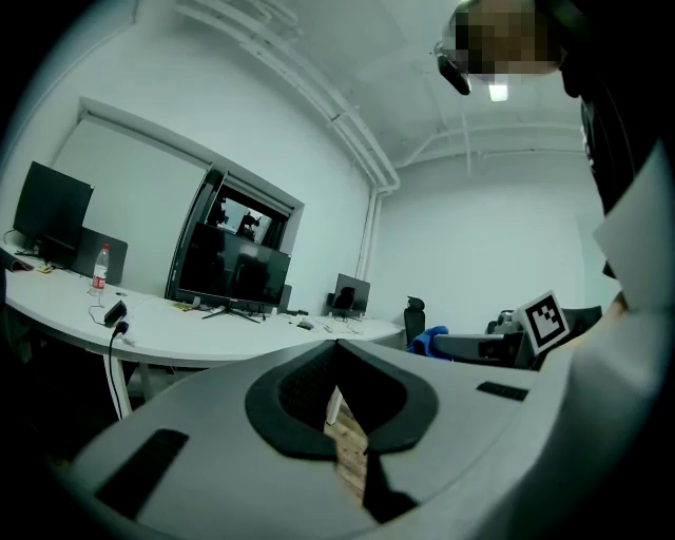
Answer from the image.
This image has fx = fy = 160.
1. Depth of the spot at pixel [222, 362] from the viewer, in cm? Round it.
44
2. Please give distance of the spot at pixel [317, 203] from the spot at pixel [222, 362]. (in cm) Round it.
151
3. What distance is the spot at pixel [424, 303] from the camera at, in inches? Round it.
73
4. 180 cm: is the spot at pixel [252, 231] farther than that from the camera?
No
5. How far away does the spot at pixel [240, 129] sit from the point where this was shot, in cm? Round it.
91
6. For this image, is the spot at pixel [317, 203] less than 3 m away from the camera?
Yes
